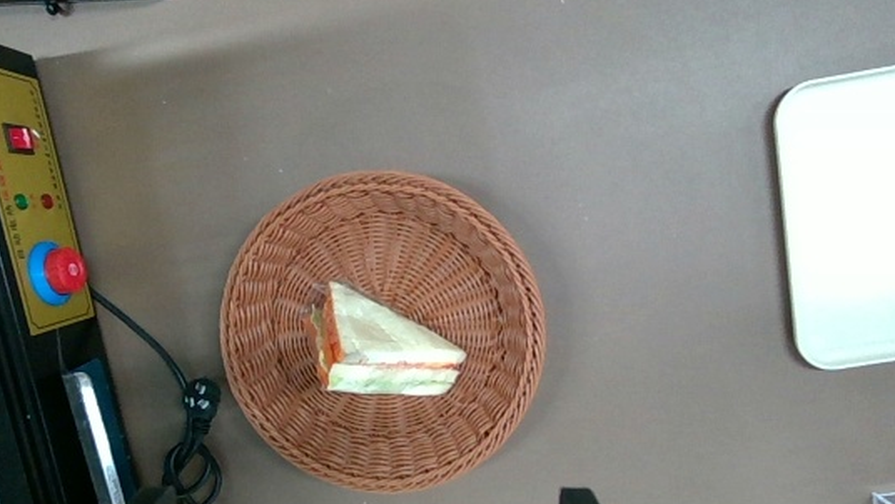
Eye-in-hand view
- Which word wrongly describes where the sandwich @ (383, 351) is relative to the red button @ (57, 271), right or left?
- left
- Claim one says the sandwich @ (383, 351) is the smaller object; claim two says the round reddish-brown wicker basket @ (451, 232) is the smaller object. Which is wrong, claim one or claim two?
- claim two
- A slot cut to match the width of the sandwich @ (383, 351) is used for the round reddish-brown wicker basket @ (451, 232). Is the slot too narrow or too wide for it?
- too narrow
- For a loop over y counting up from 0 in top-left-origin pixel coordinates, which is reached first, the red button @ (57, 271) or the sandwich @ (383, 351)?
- the red button
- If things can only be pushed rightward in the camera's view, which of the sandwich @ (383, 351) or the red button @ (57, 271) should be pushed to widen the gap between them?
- the sandwich
